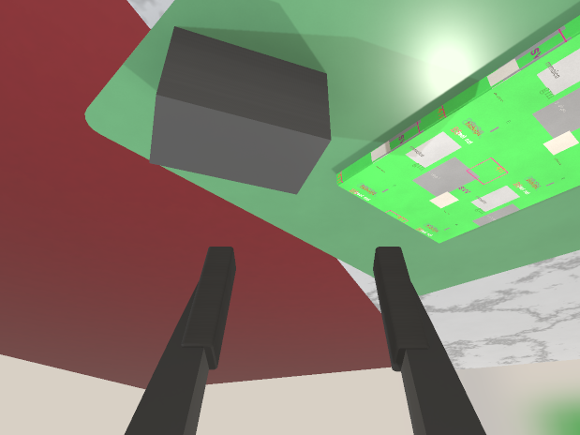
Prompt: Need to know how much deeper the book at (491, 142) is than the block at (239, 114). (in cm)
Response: 7.9cm

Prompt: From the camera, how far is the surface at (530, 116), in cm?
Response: 26.6cm

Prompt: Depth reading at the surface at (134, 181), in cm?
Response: 172.1cm

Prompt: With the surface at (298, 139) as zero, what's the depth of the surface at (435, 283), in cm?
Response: 30.0cm

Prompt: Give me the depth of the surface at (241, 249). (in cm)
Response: 223.0cm

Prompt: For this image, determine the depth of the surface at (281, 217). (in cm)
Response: 39.1cm

